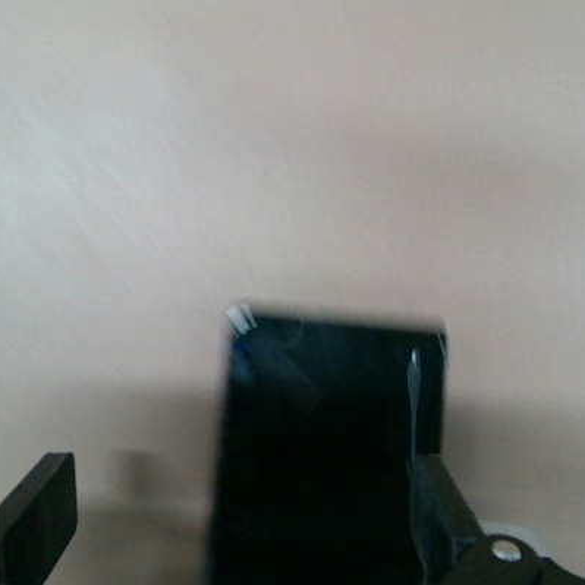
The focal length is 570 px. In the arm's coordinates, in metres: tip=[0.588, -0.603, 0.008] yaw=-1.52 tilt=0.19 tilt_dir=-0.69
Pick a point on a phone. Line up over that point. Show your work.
Phone: at (327, 466)
Where the gripper would land: (244, 467)
Offset right in the image ≈ 0.022 m
Offset up in the image ≈ 0.002 m
Image right, in the arm's axes = (cos(yaw), sin(yaw)) = (cos(-1.52), sin(-1.52)) = (0.051, -0.999)
Image up, in the arm's axes = (-sin(yaw), cos(yaw)) = (0.999, 0.051)
Move = offset right × image right + offset up × image up = 0.022 × (0.051, -0.999) + 0.002 × (0.999, 0.051) = (0.003, -0.022) m
Goal = tip + move = (0.588, -0.603) + (0.003, -0.022) = (0.591, -0.625) m
Length of the move = √(0.003² + (-0.022)²) = 0.022 m
Lined up before the move (within 0.02 m)? 0.022 ≥ 0.02, so no
